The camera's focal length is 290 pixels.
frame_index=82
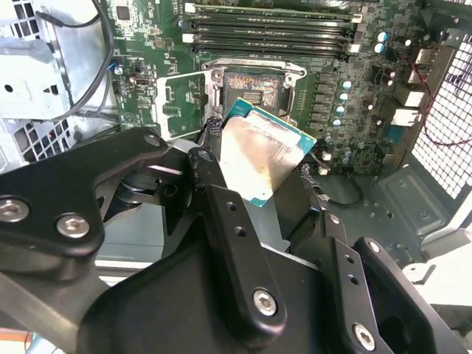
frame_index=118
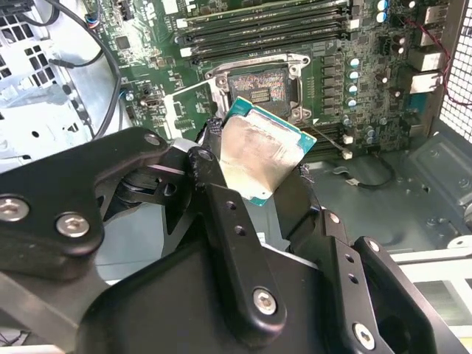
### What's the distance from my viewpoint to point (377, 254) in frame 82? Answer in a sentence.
The camera is 4.1 inches from point (377, 254) in frame 82.

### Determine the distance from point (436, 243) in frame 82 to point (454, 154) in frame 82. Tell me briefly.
Straight line: 2.9 inches.

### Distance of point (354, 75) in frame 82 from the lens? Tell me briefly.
Estimated at 11.3 inches.

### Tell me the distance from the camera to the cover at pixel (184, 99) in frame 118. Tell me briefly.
Looks like 12.0 inches.

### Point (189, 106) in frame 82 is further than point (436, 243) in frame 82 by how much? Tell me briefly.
Just about 3.2 inches.

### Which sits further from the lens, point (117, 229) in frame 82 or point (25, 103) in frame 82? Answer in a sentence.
Point (117, 229) in frame 82 sits farther back.

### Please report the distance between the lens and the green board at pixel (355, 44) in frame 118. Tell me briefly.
10.6 inches.

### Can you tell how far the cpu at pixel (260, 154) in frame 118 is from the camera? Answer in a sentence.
It's roughly 5.7 inches from the lens.

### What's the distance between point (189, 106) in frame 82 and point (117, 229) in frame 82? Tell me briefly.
Straight line: 5.6 inches.

